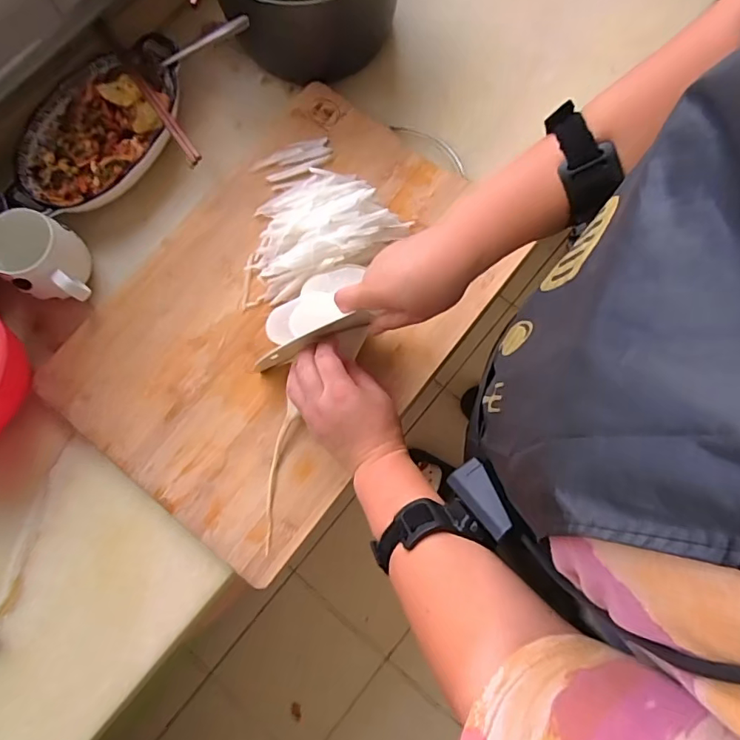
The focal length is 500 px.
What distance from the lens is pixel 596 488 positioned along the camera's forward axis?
169 mm

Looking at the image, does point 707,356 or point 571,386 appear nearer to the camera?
point 707,356

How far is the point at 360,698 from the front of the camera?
4.035 feet

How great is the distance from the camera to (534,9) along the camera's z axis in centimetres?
69.1

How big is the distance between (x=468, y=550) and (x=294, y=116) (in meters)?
0.53

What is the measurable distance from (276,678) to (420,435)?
2.212 feet

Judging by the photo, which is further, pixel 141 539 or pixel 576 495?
pixel 141 539

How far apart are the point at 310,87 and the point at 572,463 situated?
1.941 ft

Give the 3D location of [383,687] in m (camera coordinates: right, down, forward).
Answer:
(0.034, 0.795, 1.262)

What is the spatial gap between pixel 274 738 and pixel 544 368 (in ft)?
4.17

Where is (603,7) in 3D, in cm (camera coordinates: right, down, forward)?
(32.0, -49.6, 69.1)

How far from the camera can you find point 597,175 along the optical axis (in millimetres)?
325

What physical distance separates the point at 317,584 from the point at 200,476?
2.953 ft

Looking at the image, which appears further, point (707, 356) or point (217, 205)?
point (217, 205)

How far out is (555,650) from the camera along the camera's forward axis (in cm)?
25.2

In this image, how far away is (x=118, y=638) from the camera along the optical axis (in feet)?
1.66

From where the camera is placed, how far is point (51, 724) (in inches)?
19.53

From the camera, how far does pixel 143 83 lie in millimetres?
602

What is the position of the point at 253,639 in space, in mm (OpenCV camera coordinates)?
(-283, 655, 1226)

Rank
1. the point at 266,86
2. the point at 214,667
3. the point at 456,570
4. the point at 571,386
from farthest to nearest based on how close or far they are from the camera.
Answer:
the point at 214,667 > the point at 266,86 > the point at 456,570 > the point at 571,386

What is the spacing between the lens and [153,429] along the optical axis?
53.2 centimetres

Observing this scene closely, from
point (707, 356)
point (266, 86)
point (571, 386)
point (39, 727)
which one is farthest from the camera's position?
point (266, 86)

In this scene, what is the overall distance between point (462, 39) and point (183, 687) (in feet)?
4.64
